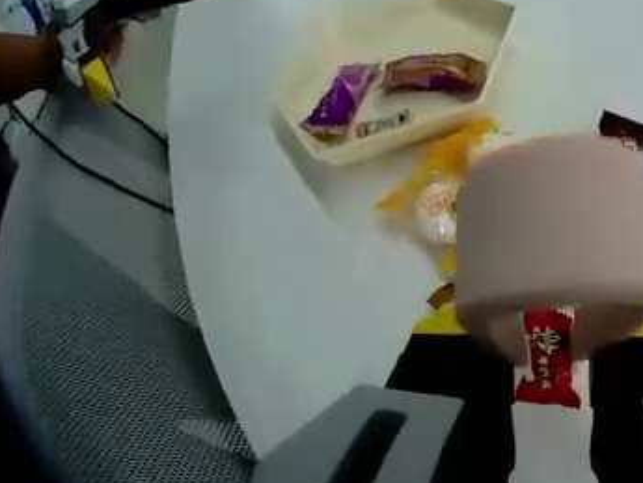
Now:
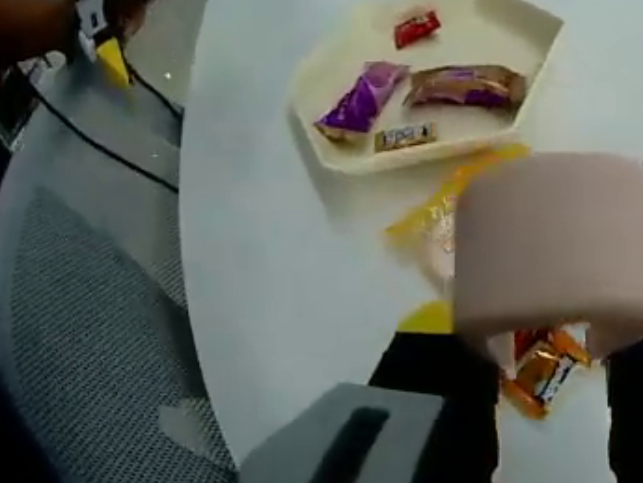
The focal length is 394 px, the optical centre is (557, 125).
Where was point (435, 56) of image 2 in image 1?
[398, 49]
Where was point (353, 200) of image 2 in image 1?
[341, 185]
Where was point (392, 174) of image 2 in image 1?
[375, 157]
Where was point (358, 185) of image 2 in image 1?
[345, 171]
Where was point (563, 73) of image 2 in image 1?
[520, 54]
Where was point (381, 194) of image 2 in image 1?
[367, 178]
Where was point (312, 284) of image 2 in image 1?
[312, 267]
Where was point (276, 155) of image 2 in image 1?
[264, 159]
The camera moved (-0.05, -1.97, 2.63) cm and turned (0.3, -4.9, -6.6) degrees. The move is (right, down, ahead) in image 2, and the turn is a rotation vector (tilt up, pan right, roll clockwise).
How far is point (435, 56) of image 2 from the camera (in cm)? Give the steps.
Match in image 1: (398, 49)
Lens distortion: too large to triangulate
Estimated depth ≈ 30.9 cm
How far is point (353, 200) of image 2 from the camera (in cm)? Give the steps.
Match in image 1: (341, 185)
Lens distortion: too large to triangulate
Estimated depth ≈ 22.1 cm
